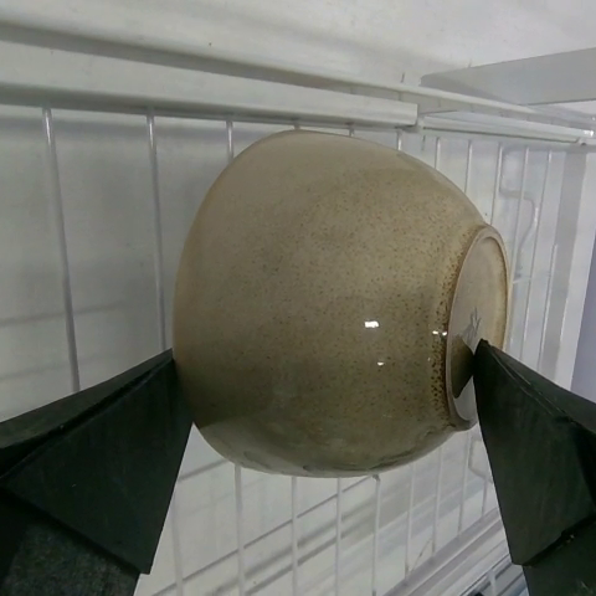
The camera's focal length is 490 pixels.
the depth move for the beige bowl at (x=324, y=335) to reach the dish rack at (x=78, y=180), relative to the camera, is farther
Vertical direction in the photo, the dish rack at (x=78, y=180) to the beige bowl at (x=324, y=335): down.
In this photo, the way the beige bowl at (x=324, y=335) must go, left or right, to reach the dish rack at (x=78, y=180) is left.
